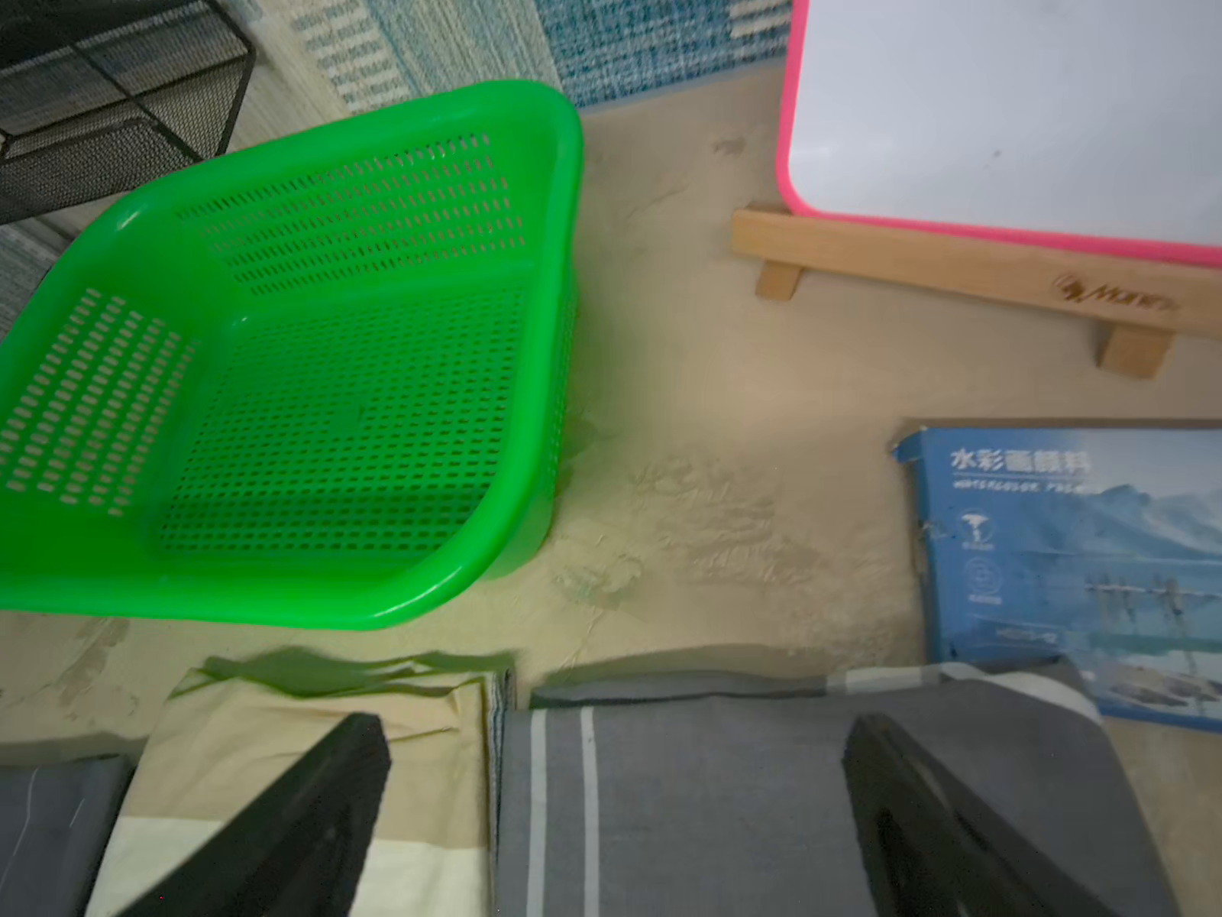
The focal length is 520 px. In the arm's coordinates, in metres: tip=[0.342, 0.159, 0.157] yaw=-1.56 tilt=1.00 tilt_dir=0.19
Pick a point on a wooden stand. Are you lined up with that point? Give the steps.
Wooden stand: pixel (1155, 300)
Where the gripper would land, going straight down: (705, 759)
Error right in the picture ≈ 0.177 m
Error up in the picture ≈ 0.134 m
Picture right, in the arm's axes = (cos(yaw), sin(yaw)) = (cos(-1.56), sin(-1.56)) = (0.011, -1.000)
Picture up, in the arm's axes = (-sin(yaw), cos(yaw)) = (1.000, 0.011)
Move = error right * picture right + error up * picture up = 0.177 * (0.011, -1.000) + 0.134 * (1.000, 0.011) = (0.136, -0.176) m
Target = tip + move = (0.342, 0.159) + (0.136, -0.176) = (0.478, -0.017) m
Length of the move = sqrt(0.136^2 + (-0.176)^2) = 0.222 m
Lined up (within 0.02 m)? 0.222 >= 0.02, so no
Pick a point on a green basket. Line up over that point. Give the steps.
Green basket: pixel (259, 425)
Where the gripper would land, going straight down: (705, 759)
Error right in the picture ≈ -0.302 m
Error up in the picture ≈ 0.193 m
Picture right, in the arm's axes = (cos(yaw), sin(yaw)) = (cos(-1.56), sin(-1.56)) = (0.011, -1.000)
Picture up, in the arm's axes = (-sin(yaw), cos(yaw)) = (1.000, 0.011)
Move = error right * picture right + error up * picture up = -0.302 * (0.011, -1.000) + 0.193 * (1.000, 0.011) = (0.190, 0.304) m
Target = tip + move = (0.342, 0.159) + (0.190, 0.304) = (0.532, 0.463) m
Length of the move = sqrt(0.190^2 + 0.304^2) = 0.358 m
Lined up already (within 0.02 m)? 0.358 >= 0.02, so no
